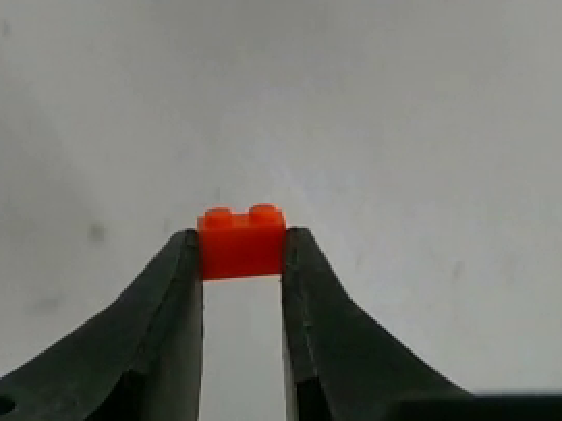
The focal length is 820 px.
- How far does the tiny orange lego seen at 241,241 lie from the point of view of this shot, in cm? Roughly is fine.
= 14
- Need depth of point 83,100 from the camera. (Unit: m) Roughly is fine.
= 0.26
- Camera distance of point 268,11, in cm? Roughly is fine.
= 27
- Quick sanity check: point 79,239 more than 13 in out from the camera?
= no
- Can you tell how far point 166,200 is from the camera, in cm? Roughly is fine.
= 26
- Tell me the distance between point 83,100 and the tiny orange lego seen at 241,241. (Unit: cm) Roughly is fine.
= 13
